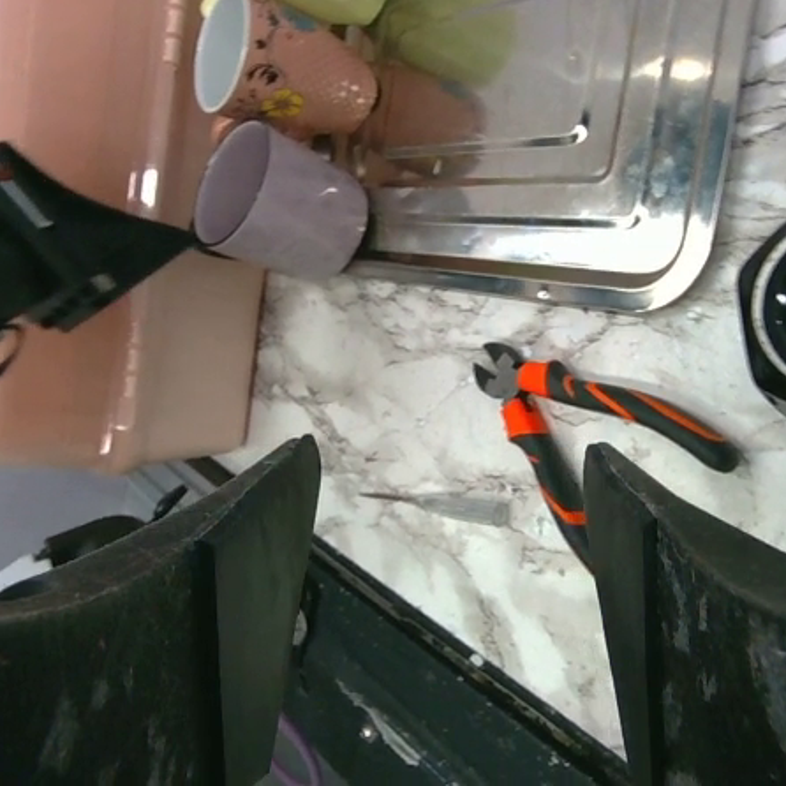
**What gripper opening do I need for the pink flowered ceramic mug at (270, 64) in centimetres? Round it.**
7 cm

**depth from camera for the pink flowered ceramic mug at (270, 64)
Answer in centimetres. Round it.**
42 cm

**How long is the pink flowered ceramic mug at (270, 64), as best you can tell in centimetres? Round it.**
12 cm

